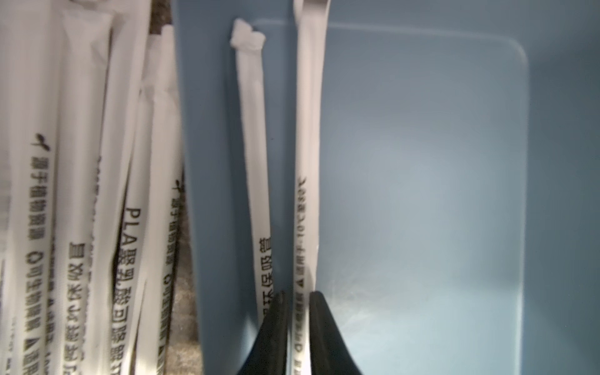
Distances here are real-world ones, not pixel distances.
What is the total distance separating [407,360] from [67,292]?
0.155 meters

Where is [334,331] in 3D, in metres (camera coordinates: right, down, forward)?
(0.013, 0.047, 0.070)

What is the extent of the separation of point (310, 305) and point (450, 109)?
0.106 meters

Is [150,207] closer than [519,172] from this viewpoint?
Yes

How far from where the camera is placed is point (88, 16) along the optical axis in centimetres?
7.5

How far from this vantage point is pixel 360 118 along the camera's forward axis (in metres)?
0.096

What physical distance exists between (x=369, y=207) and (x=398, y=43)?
0.235 feet

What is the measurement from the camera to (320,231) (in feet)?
0.322

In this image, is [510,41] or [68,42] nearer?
[68,42]

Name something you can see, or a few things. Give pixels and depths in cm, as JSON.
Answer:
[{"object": "box", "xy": [422, 194], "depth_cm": 10.2}]

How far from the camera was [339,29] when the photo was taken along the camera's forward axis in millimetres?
92

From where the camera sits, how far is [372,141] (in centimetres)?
9.7

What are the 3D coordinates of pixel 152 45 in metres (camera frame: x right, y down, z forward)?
(-0.056, -0.051, 0.083)

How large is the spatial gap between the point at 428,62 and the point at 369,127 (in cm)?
4.0

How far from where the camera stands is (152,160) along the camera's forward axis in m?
0.084

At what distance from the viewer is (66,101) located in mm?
75

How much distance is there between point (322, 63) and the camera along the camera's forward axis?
3.36 inches
